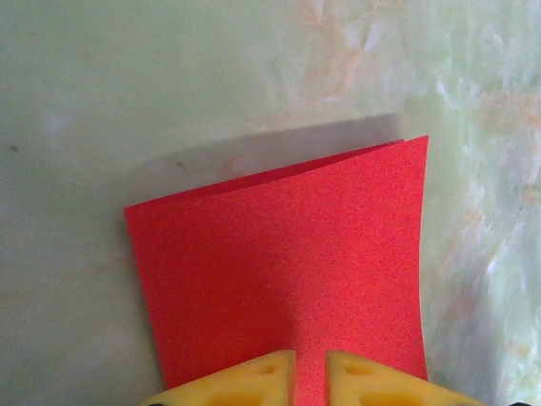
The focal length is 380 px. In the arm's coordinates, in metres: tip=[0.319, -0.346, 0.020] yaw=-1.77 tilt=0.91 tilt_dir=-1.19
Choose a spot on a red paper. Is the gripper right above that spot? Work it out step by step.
Red paper: pixel (297, 256)
Where the gripper would land: (296, 340)
Gap right in the image ~ 0.000 m
Gap up in the image ~ 0.022 m
Image right, in the arm's axes = (cos(yaw), sin(yaw)) = (cos(-1.77), sin(-1.77)) = (-0.198, -0.980)
Image up, in the arm's axes = (-sin(yaw), cos(yaw)) = (0.980, -0.198)
Move = gap right * image right + gap up * image up = 0.000 * (-0.198, -0.980) + 0.022 * (0.980, -0.198) = (0.022, -0.004) m
Target = tip + move = (0.319, -0.346) + (0.022, -0.004) = (0.341, -0.350) m
Distance to move = sqrt(0.022**2 + (-0.004)**2) = 0.022 m
Lined up (within 0.02 m)? 0.022 >= 0.02, so no
